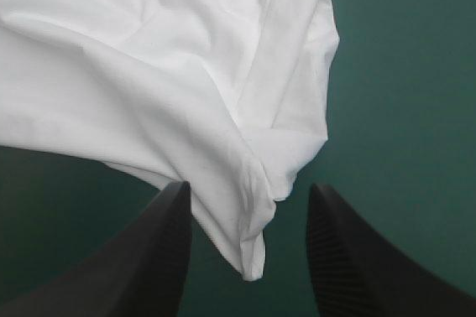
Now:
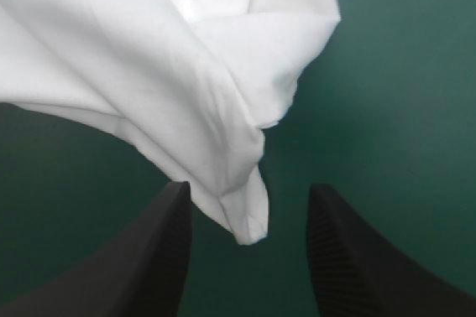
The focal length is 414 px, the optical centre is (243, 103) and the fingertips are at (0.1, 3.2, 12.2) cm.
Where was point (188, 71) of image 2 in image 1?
[237, 160]
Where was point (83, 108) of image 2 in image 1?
[155, 172]
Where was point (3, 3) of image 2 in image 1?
[124, 100]
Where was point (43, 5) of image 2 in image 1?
[153, 106]
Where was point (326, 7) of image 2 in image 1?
[320, 130]
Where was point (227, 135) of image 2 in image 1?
[254, 202]
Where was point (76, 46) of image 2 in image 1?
[166, 133]
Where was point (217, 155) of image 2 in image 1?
[242, 215]
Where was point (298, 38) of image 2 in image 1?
[302, 148]
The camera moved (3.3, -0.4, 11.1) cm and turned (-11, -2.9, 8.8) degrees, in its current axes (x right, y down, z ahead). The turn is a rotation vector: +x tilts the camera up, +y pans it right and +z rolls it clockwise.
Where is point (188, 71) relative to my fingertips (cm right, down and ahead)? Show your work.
Match in image 1: (237, 160)
Lens distortion: small
Corrected for the turn = (237, 160) rotated by (11, 2.9, -8.8) degrees = (261, 79)
Parallax in x = 261 - 188 = 73 px
Pixels from centre = 261 - 243 = 18 px
Depth = (focal length * move right - pixels from centre * move ahead) / parallax = (414 * 3.3 - 18 * 11.1) / 73 = (1366.2 - 199.8) / 73 = 1166.4 / 73 = 16.0 cm
Right of the camera = (x - centre x) * depth / focal length = (188 - 243) * 16.0 / 414 = -2.1 cm
Down from the camera = (y - centre y) * depth / focal length = (71 - 103) * 16.0 / 414 = -1.2 cm
Offset = (right, down, depth) - fingertips = (-2.1, -1.2, 16.0) - (0.1, 3.2, 12.2) = (-2.2, -4.4, 3.8) cm
Is that point where the fingertips would close? no
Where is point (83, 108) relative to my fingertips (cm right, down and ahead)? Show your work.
Match in image 1: (155, 172)
Lens distortion: small
Corrected for the turn = (155, 172) rotated by (11, 2.9, -8.8) degrees = (183, 103)
Parallax in x = 183 - 83 = 100 px
Pixels from centre = 183 - 243 = -60 px
Depth = (focal length * move right - pixels from centre * move ahead) / parallax = (414 * 3.3 - (-60) * 11.1) / 100 = (1366.2 - (-666)) / 100 = 2032.2 / 100 = 20.3 cm
Right of the camera = (x - centre x) * depth / focal length = (83 - 243) * 20.3 / 414 = -7.8 cm
Down from the camera = (y - centre y) * depth / focal length = (108 - 103) * 20.3 / 414 = 0.2 cm
Offset = (right, down, depth) - fingertips = (-7.8, 0.2, 20.3) - (0.1, 3.2, 12.2) = (-7.9, -3.0, 8.1) cm
Is that point where the fingertips would close? no
